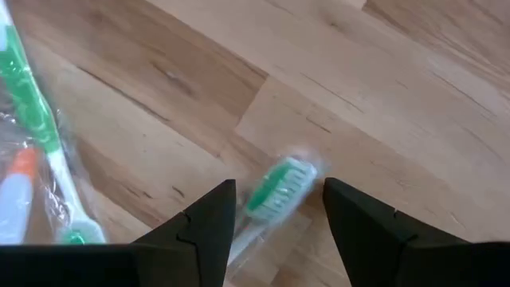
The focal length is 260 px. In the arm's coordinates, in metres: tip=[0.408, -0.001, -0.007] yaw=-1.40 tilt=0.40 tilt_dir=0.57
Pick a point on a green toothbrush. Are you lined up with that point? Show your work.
Green toothbrush: pixel (269, 194)
Where the gripper would land: (284, 187)
Offset right in the image ≈ -0.005 m
Offset up in the image ≈ -0.002 m
Image right, in the arm's axes = (cos(yaw), sin(yaw)) = (cos(-1.40), sin(-1.40)) = (0.170, -0.985)
Image up, in the arm's axes = (-sin(yaw), cos(yaw)) = (0.985, 0.170)
Move = offset right × image right + offset up × image up = -0.005 × (0.170, -0.985) + (-0.002) × (0.985, 0.170) = (-0.003, 0.005) m
Target = tip + move = (0.408, -0.001) + (-0.003, 0.005) = (0.405, 0.004) m
Length of the move = √((-0.003)² + 0.005²) = 0.006 m
Lined up (within 0.02 m)? 0.006 < 0.02, so yes
